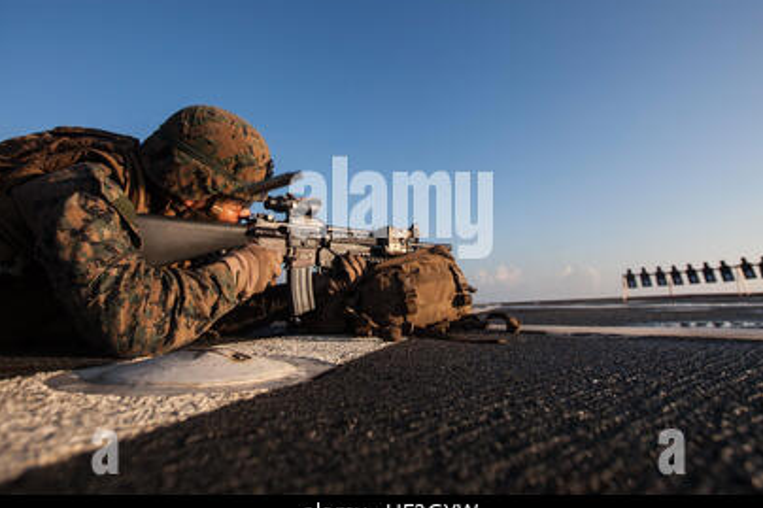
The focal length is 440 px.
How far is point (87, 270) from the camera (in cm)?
32.6
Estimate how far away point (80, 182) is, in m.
0.35
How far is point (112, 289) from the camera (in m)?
0.33
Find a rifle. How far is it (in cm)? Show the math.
Position in the image: (278, 237)
Opposite edges: (142, 233), (433, 244)
Apparent size = √((433 − 142)² + (244 − 233)²) = 291 px
True size ≈ 66.0 cm
Depth = focal length × true size / apparent size = 440 × 66.0 / 291 = 99.8 cm
